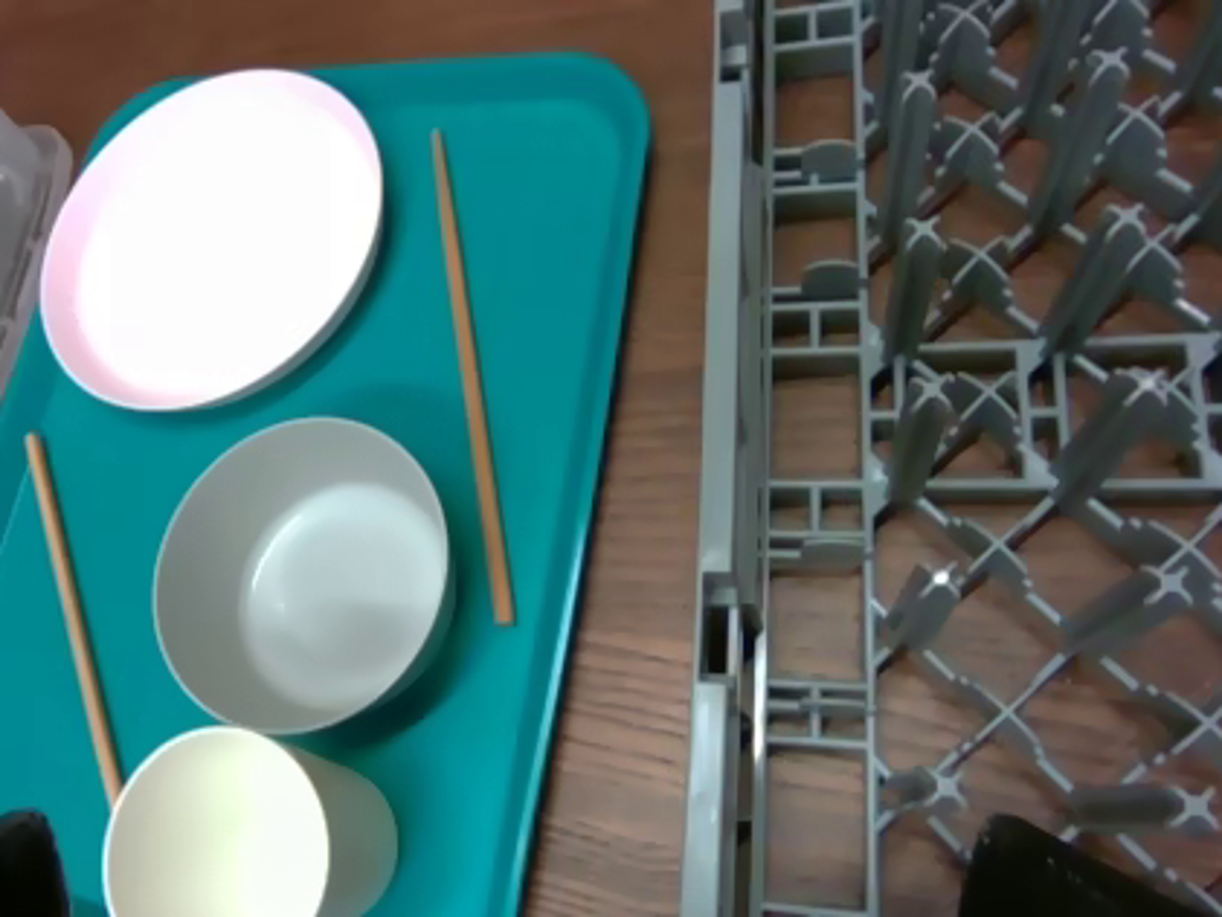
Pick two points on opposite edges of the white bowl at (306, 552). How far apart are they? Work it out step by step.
Actual size: about 11.3 cm
Edge pixels: (158, 576), (448, 576)
Apparent size = 448 - 158 = 290 px
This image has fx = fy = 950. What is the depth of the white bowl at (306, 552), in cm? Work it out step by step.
Distance = focal length * actual size / apparent size = 950 * 11.3 / 290 = 37.0 cm
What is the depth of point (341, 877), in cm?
27.5
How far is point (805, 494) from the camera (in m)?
0.338
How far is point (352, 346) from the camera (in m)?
0.432
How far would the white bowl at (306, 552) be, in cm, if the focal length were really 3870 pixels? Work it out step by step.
Distance = focal length * actual size / apparent size = 3870 * 11.3 / 290 = 150.8 cm
